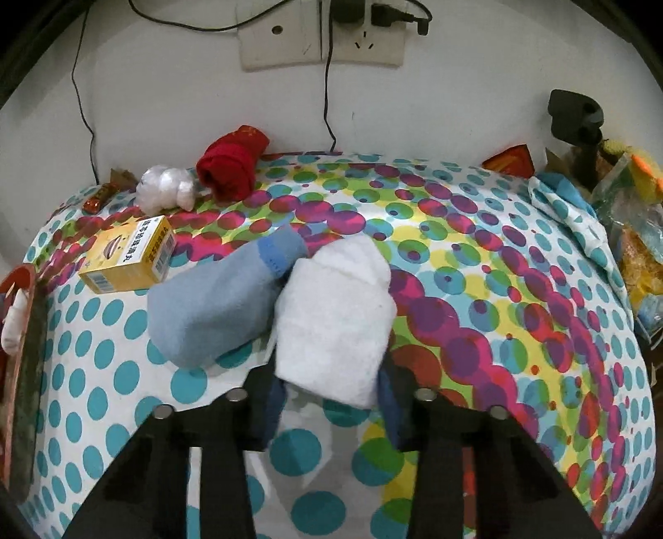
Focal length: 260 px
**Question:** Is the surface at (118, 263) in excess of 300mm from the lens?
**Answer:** No.

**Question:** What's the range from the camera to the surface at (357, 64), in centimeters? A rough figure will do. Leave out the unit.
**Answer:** 19

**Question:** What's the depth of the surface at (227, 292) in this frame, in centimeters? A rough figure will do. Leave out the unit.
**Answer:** 10

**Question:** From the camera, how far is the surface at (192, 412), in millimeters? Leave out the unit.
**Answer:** 69

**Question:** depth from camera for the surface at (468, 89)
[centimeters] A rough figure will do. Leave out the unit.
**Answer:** 20

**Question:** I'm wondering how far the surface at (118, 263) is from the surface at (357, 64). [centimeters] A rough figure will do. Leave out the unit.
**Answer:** 28

